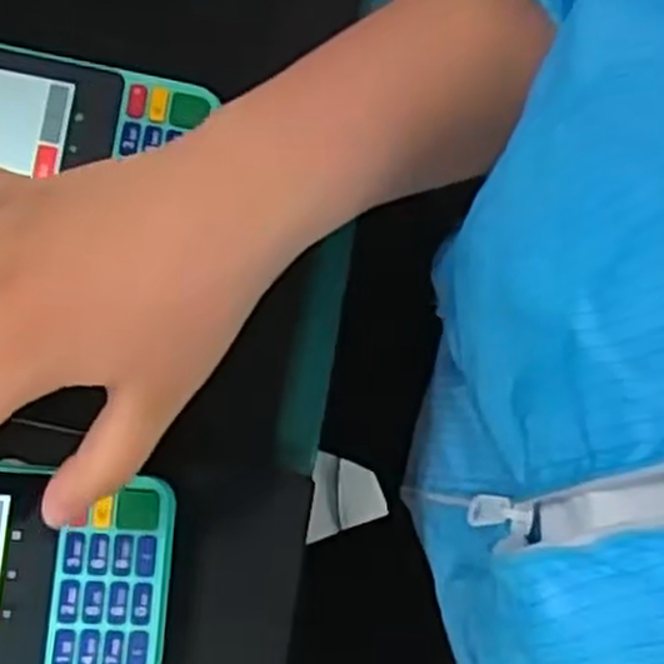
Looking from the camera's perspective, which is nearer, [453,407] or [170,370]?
[170,370]

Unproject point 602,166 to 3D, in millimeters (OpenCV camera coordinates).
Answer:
(71, -43, 247)

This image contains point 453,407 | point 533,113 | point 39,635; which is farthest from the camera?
point 453,407

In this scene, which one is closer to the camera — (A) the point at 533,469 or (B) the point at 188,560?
(A) the point at 533,469

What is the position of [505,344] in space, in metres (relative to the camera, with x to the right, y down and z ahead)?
(0.054, 0.004, 0.296)

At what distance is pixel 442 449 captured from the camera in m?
0.44

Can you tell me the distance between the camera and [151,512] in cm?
34.3

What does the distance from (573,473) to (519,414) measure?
0.04 metres

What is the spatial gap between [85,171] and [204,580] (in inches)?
6.30

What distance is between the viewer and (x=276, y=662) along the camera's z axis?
0.36 meters

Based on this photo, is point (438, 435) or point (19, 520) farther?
point (438, 435)

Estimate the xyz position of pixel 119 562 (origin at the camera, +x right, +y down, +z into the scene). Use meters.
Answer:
(-0.076, 0.081, 0.337)

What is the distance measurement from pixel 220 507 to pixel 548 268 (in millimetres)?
166

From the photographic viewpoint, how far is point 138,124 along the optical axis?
0.36 metres

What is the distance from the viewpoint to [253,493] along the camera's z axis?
1.207 feet

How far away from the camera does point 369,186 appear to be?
315 mm

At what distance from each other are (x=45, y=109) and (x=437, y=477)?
239 mm

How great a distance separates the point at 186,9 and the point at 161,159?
0.24 m

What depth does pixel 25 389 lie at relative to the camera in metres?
0.28

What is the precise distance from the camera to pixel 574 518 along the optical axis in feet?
0.88

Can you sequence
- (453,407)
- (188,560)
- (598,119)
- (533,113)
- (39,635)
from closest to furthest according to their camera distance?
(598,119) < (533,113) < (39,635) < (188,560) < (453,407)

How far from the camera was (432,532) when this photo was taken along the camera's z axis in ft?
1.48

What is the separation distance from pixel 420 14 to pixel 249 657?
24.4 centimetres
